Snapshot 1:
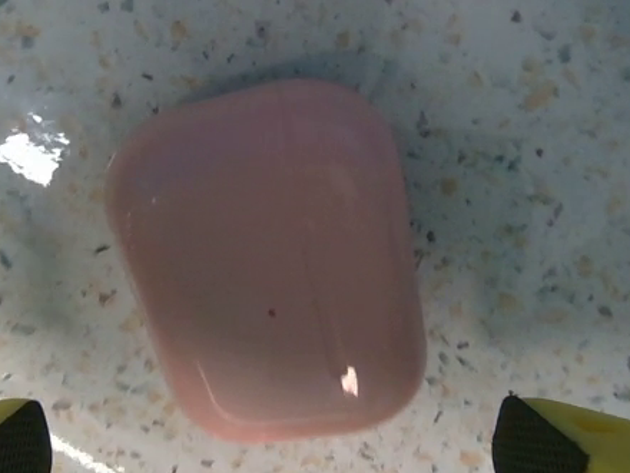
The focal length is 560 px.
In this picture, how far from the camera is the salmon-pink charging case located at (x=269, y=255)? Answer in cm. 9.4 cm
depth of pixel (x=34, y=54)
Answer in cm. 8.5 cm
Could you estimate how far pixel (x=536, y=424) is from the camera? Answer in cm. 8.4 cm
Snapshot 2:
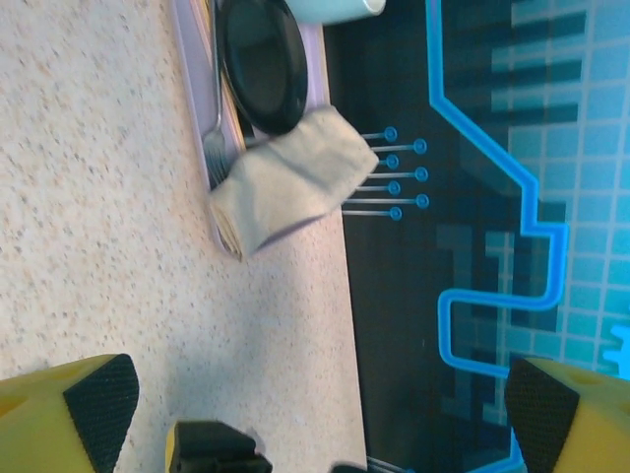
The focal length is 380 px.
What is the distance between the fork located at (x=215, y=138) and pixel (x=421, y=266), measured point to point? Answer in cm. 34.8 cm
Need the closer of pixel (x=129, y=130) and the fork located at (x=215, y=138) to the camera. pixel (x=129, y=130)
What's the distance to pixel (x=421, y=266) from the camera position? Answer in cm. 55.7 cm
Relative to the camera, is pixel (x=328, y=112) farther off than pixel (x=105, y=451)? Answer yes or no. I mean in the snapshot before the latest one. no
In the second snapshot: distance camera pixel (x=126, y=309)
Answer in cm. 29.8 cm
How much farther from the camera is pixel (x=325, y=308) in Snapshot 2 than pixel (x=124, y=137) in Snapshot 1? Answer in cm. 47.4 cm
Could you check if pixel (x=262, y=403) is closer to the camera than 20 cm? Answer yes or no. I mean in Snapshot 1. yes
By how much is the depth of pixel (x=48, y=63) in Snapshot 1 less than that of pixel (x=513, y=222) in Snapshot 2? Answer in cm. 39.0 cm
